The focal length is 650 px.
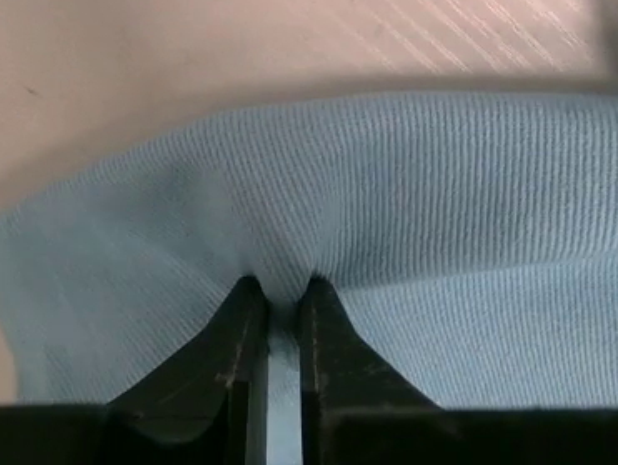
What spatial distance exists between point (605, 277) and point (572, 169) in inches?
1.29

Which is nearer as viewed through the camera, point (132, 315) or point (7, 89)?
point (7, 89)

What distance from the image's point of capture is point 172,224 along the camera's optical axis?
0.508ft

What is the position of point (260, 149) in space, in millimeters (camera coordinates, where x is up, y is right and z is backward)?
(18, -10, -141)

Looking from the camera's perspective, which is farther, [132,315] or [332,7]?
[132,315]

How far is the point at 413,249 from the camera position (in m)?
0.148

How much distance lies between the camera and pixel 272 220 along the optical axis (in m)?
0.145

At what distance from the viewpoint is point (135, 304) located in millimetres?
168

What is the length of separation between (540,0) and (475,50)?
15mm

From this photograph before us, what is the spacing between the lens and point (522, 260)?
5.63 inches

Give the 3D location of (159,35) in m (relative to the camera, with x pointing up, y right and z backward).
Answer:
(0.040, -0.030, -0.131)

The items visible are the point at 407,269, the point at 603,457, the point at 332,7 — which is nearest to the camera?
the point at 603,457

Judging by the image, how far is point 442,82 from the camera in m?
0.132

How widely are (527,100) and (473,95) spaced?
11 mm

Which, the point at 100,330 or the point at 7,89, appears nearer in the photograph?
the point at 7,89

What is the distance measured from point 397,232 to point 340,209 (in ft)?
0.046

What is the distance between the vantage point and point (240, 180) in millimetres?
143

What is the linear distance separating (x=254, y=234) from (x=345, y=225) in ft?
0.068

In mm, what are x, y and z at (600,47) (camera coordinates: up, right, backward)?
(37, 59, -129)

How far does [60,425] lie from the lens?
34mm

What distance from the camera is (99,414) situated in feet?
0.126

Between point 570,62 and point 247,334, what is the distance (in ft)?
0.277

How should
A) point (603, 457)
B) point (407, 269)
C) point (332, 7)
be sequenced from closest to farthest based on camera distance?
point (603, 457) < point (332, 7) < point (407, 269)
